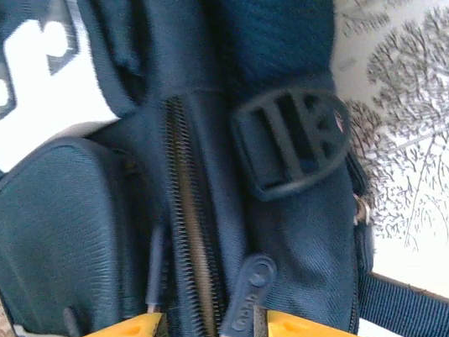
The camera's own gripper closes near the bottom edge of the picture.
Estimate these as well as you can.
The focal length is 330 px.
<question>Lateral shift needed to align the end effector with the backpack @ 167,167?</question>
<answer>1.5 cm left</answer>
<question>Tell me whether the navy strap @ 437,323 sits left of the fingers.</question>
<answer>Nope</answer>
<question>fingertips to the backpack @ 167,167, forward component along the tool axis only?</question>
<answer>3.6 cm</answer>
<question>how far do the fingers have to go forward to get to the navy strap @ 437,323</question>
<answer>2.9 cm</answer>
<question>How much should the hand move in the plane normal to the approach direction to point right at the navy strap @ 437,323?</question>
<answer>9.3 cm right; 3.0 cm down</answer>
